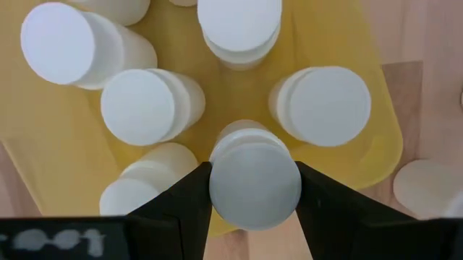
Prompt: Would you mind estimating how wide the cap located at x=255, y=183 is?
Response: 1.4 inches

